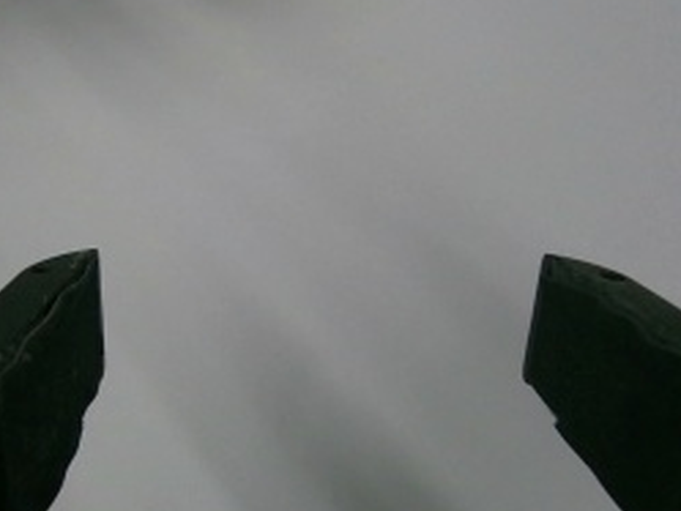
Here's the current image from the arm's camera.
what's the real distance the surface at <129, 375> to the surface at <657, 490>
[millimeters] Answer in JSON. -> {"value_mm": 145}
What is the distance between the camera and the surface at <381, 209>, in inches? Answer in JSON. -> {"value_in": 8.2}
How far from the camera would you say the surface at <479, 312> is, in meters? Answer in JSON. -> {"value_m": 0.187}
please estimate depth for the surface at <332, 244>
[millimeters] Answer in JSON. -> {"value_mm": 202}
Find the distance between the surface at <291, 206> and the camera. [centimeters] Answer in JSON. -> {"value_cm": 21.2}
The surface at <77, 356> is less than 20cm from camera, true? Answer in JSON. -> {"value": true}
